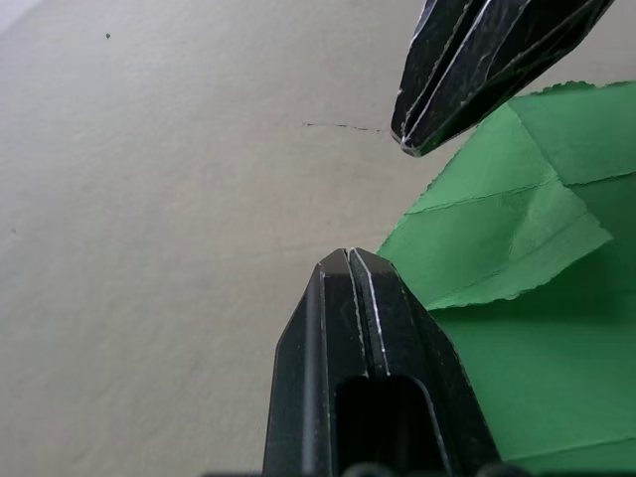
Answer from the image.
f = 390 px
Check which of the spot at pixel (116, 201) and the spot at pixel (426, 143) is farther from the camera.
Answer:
spot at pixel (116, 201)
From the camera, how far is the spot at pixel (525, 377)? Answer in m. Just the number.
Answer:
0.083
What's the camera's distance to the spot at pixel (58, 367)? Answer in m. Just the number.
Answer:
0.100
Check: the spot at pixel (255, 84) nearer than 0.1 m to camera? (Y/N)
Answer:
N
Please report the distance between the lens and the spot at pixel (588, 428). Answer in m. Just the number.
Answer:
0.079
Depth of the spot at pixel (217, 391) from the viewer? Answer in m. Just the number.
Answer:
0.096
